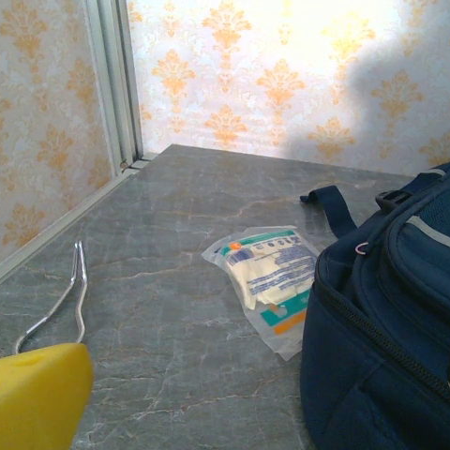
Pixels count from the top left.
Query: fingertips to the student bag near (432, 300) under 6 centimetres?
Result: No
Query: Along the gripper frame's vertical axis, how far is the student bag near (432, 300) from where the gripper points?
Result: 3.8 centimetres down
